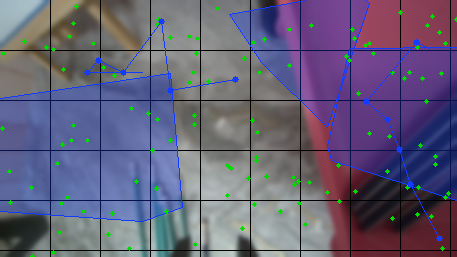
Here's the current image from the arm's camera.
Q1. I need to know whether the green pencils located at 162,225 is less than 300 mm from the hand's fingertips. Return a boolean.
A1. True

